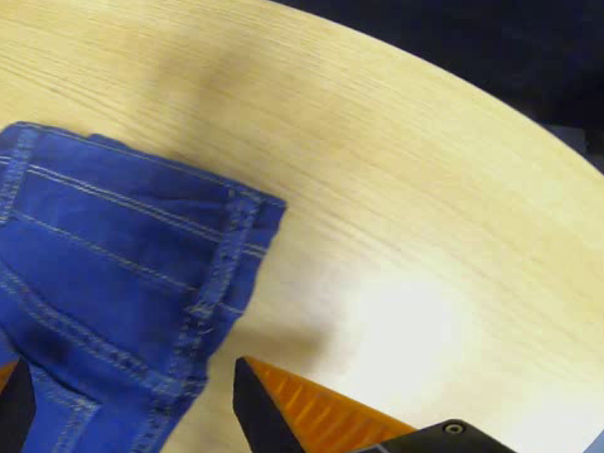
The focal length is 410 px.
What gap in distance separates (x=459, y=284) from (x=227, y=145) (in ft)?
0.496

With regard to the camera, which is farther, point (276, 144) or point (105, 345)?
point (276, 144)

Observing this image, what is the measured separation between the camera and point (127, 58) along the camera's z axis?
214mm

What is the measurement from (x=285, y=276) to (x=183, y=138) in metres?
0.100

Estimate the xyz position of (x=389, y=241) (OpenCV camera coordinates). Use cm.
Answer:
(4.6, 0.9, 20.6)

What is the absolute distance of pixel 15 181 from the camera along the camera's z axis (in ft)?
0.570

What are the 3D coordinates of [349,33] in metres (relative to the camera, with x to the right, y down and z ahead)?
(0.041, -0.127, 0.223)

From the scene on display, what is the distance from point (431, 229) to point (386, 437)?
0.430ft

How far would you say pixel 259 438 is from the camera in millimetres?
117

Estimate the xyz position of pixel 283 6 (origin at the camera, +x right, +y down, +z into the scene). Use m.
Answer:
(0.002, -0.154, 0.225)

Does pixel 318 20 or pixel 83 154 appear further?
pixel 318 20

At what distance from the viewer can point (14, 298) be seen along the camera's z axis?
0.169 metres

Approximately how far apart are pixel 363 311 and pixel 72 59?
247 millimetres

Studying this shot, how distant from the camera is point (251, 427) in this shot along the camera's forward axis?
0.125 m

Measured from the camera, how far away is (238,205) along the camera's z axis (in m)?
0.186

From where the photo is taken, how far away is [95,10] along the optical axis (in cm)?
22.0

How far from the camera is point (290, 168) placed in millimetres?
208

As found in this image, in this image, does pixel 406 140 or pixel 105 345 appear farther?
pixel 406 140

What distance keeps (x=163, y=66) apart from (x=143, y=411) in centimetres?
22.0

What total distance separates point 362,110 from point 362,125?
0.010 metres

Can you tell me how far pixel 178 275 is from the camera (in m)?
0.178
